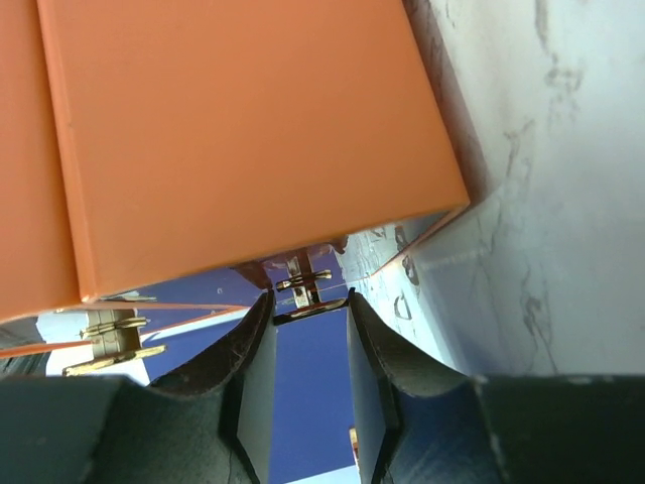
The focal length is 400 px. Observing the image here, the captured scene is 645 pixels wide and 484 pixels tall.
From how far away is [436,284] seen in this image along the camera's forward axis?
0.402 feet

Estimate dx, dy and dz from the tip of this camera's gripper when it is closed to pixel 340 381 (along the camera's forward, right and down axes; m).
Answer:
(0.450, 0.031, 0.190)

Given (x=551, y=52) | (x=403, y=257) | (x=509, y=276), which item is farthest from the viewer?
(x=403, y=257)

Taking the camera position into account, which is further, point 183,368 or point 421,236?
point 421,236

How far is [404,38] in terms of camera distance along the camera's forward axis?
7.9cm

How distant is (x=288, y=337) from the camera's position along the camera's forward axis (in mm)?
579

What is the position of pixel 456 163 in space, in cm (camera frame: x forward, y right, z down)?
(7.3, 2.5, -1.5)

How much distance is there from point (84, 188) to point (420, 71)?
0.228 ft

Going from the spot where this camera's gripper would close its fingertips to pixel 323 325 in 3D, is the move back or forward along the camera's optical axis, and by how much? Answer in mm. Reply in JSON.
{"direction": "forward", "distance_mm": 432}

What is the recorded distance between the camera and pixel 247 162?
0.075 metres

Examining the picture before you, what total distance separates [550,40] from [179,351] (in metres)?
0.602

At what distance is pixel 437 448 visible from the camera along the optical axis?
0.045 metres

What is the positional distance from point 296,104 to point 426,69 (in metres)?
0.032

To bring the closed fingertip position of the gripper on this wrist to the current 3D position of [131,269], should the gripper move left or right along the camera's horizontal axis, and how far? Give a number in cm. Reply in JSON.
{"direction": "left", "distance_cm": 3.3}

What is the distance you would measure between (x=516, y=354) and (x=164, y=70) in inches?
3.62

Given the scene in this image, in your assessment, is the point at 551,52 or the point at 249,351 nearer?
the point at 551,52

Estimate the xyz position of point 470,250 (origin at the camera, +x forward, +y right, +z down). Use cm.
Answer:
(9.0, 3.4, 0.2)

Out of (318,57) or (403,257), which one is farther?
(403,257)

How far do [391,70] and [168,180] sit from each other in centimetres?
4.9

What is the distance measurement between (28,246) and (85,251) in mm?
14

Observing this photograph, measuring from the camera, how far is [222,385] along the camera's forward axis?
0.063 metres

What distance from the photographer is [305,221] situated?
0.073 m

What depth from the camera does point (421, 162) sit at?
7.4cm

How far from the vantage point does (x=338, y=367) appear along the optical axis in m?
0.595

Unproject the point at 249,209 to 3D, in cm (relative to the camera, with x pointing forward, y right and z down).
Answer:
(7.4, -1.3, -0.6)

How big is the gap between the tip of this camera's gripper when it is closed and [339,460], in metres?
0.574

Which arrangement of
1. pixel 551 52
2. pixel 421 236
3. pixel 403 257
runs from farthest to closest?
pixel 403 257 → pixel 421 236 → pixel 551 52
